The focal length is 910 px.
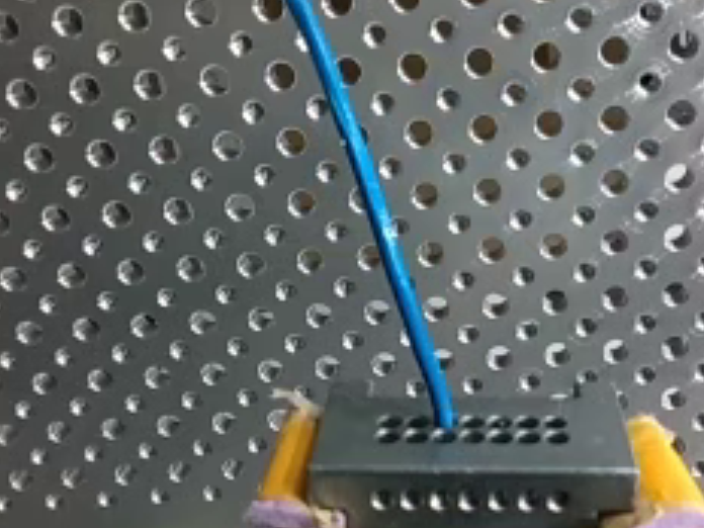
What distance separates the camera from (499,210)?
290 millimetres

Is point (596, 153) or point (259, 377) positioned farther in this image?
point (259, 377)

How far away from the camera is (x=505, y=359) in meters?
0.313

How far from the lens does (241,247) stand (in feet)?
1.006

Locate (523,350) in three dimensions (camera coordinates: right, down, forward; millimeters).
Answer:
(58, 30, 307)

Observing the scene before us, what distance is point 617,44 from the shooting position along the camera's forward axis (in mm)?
267

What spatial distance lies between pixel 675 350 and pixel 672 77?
0.094 m

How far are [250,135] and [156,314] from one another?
7.3cm

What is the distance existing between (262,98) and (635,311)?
5.45 inches

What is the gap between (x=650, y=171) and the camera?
278 millimetres

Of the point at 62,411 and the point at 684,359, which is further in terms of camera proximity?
the point at 62,411

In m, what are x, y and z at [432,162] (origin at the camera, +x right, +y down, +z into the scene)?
(0.025, -0.032, 0.287)

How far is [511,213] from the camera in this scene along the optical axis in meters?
0.290

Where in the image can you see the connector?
(468, 456)

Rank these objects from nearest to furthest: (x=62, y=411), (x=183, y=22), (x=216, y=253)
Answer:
(x=183, y=22), (x=216, y=253), (x=62, y=411)

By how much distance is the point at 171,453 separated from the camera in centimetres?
34.2

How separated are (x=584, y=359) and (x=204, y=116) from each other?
147 mm

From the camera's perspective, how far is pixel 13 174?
0.308m
